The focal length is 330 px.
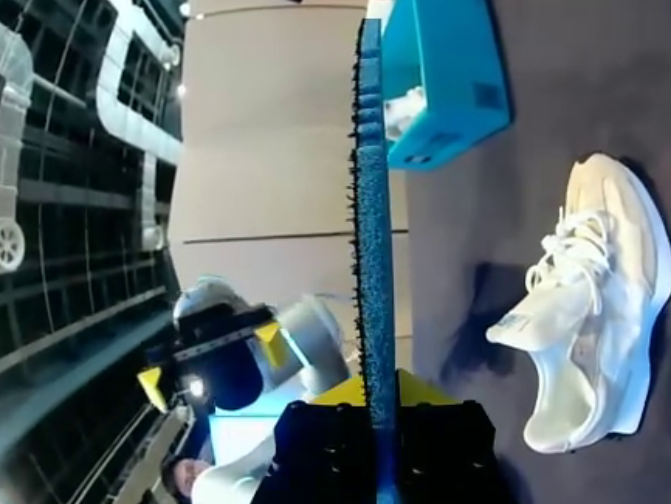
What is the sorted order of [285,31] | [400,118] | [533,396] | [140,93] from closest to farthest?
[533,396] → [400,118] → [285,31] → [140,93]

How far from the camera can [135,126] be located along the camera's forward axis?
4066 mm

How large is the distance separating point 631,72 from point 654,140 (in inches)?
2.97

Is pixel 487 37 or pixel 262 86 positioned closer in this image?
pixel 487 37

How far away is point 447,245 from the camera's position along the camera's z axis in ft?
2.311

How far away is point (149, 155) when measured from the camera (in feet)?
15.389

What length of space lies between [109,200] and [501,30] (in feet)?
17.110

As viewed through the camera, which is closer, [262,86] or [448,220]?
[448,220]

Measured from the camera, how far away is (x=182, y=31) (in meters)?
4.092

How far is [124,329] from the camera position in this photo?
14.397 feet

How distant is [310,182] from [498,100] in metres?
1.444

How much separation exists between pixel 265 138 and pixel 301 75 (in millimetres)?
436

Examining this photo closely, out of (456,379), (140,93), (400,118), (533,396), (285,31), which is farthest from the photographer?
(140,93)

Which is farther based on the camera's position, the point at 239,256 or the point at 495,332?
the point at 239,256

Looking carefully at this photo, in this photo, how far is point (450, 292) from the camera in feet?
2.310

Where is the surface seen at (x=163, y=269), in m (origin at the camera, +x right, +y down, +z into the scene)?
(-3.253, 0.313, 5.531)

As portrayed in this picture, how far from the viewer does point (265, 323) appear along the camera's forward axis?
0.313 metres

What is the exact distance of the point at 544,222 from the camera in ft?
1.188

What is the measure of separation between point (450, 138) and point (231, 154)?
61.06 inches

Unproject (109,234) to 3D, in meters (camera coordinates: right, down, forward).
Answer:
(-3.522, -0.251, 4.151)

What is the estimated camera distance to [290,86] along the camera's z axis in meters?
1.752

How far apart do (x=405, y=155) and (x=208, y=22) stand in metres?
1.808

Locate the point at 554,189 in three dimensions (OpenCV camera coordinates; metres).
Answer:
(0.271, -0.079, 0.338)
